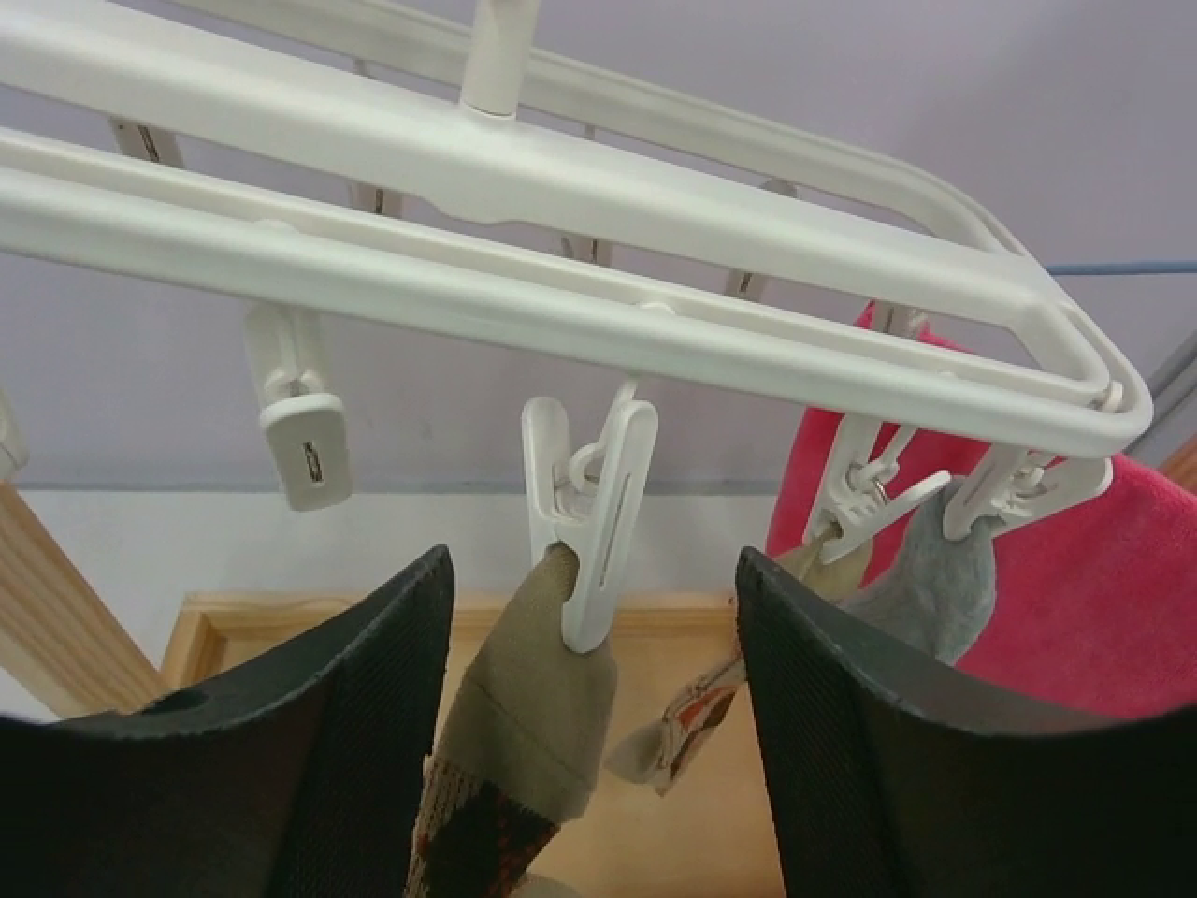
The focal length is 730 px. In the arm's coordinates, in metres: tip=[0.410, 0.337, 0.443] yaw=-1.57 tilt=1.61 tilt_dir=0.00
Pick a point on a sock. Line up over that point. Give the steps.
Sock: pixel (513, 771)
Going straight down, the gripper lands at: (585, 552)
Error right in the picture ≈ -0.012 m
Error up in the picture ≈ -0.032 m
Picture right, in the arm's axes = (cos(yaw), sin(yaw)) = (cos(-1.57), sin(-1.57)) = (0.001, -1.000)
Picture up, in the arm's axes = (-sin(yaw), cos(yaw)) = (1.000, 0.001)
Move = error right · picture right + error up · picture up = -0.012 · (0.001, -1.000) + (-0.032) · (1.000, 0.001) = (-0.032, 0.012) m
New position = tip + move = (0.410, 0.337) + (-0.032, 0.012) = (0.378, 0.349) m
Length of the move = √((-0.032)² + 0.012²) = 0.034 m
Already lined up (within 0.02 m)? 0.034 ≥ 0.02, so no
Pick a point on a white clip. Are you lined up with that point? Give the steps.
White clip: pixel (580, 509)
Going straight down, the gripper lands at: (585, 552)
Error right in the picture ≈ -0.002 m
Error up in the picture ≈ 0.011 m
Picture right, in the arm's axes = (cos(yaw), sin(yaw)) = (cos(-1.57), sin(-1.57)) = (0.001, -1.000)
Picture up, in the arm's axes = (-sin(yaw), cos(yaw)) = (1.000, 0.001)
Move = error right · picture right + error up · picture up = -0.002 · (0.001, -1.000) + 0.011 · (1.000, 0.001) = (0.011, 0.002) m
New position = tip + move = (0.410, 0.337) + (0.011, 0.002) = (0.421, 0.339) m
Length of the move = √(0.011² + 0.002²) = 0.011 m
Lined up (within 0.02 m)? 0.011 < 0.02, so yes
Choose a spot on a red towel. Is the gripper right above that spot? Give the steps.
Red towel: pixel (1091, 631)
Going straight down, the gripper lands at: (585, 552)
Error right in the picture ≈ 0.237 m
Error up in the picture ≈ 0.070 m (measured parallel to the ground, though from here the point appears below the landing spot)
Picture right, in the arm's axes = (cos(yaw), sin(yaw)) = (cos(-1.57), sin(-1.57)) = (0.001, -1.000)
Picture up, in the arm's axes = (-sin(yaw), cos(yaw)) = (1.000, 0.001)
Move = error right · picture right + error up · picture up = 0.237 · (0.001, -1.000) + 0.070 · (1.000, 0.001) = (0.070, -0.237) m
New position = tip + move = (0.410, 0.337) + (0.070, -0.237) = (0.480, 0.100) m
Length of the move = √(0.070² + (-0.237)²) = 0.247 m
Lined up (within 0.02 m)? 0.247 ≥ 0.02, so no
